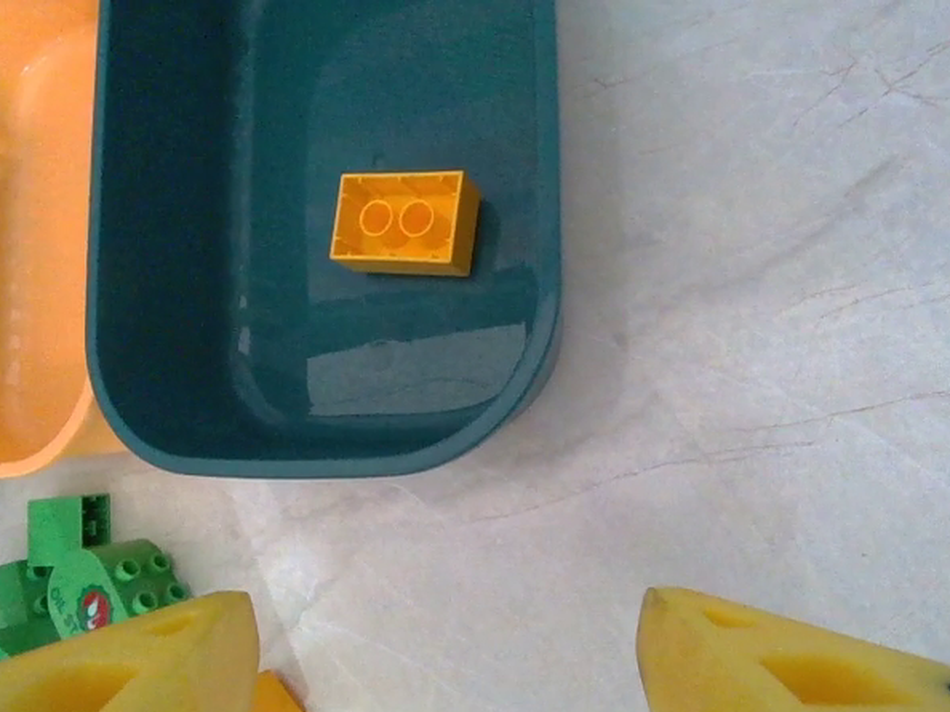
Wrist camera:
If the image were rotated by two quarter turns, would the teal bin seen at (248, 359) sit on the right or left? right
Which way should the camera pan to push the yellow-orange container seen at (15, 408) further from the centre of the view, right or left? right
After the green lego seen at (64, 524) and the yellow brick seen at (402, 223) trade places, the green lego seen at (64, 524) ends up on which side of where it started in the image, right or left? right
Once the image is turned upside down by a half-turn rotation, is the yellow brick seen at (402, 223) on the left or right of the green lego seen at (64, 524)? left
Which thirds line could the yellow-orange container seen at (15, 408) reach without crossing the centre of the frame: right or left? left
With the gripper at the image centre, which of its sides is more likely to bump the teal bin seen at (248, 359), left or right? left
